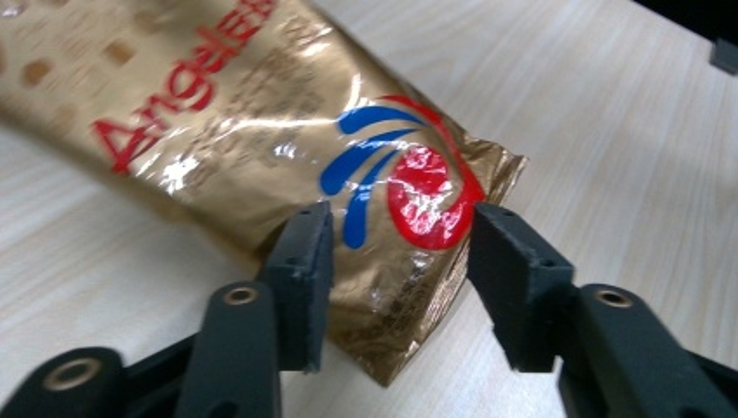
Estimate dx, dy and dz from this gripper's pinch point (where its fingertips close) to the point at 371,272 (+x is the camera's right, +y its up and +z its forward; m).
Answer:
(-0.009, -0.011, -0.003)

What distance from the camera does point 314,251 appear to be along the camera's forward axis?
0.247 feet

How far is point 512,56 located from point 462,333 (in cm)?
18.8

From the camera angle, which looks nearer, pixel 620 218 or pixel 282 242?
pixel 282 242

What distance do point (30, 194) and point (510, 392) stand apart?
18.9cm

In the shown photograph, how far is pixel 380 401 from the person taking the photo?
12.5 cm

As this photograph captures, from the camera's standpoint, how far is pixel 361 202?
0.11 meters

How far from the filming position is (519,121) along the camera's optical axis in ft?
0.70

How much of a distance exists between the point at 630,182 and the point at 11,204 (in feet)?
0.92

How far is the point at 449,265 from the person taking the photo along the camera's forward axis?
112mm

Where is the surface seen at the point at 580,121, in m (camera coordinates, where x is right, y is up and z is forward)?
(0.126, 0.053, 0.224)

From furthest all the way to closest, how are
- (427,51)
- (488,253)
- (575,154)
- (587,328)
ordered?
(427,51)
(575,154)
(488,253)
(587,328)

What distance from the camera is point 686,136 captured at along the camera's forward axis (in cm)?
23.6

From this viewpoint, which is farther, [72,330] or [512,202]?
[512,202]

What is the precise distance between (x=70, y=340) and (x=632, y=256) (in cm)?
22.6

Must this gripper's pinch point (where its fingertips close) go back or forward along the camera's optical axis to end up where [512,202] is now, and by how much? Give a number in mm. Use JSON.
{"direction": "forward", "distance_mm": 67}

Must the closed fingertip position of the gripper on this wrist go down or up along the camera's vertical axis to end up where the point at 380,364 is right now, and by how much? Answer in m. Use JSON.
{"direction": "down", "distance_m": 0.043}

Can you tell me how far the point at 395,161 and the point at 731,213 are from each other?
20.8 centimetres

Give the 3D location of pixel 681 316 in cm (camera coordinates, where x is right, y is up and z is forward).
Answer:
(13.7, -4.7, 16.5)

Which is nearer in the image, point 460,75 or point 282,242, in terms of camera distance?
point 282,242

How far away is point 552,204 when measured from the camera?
18.4 centimetres

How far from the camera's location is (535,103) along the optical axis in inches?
8.82

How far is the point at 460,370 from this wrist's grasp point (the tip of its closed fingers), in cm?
5.9

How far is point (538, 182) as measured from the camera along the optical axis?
0.626 feet

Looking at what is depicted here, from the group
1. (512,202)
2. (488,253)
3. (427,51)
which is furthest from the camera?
(427,51)

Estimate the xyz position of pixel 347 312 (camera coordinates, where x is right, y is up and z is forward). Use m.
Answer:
(-0.006, -0.029, 0.107)

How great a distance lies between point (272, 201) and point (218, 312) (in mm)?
44
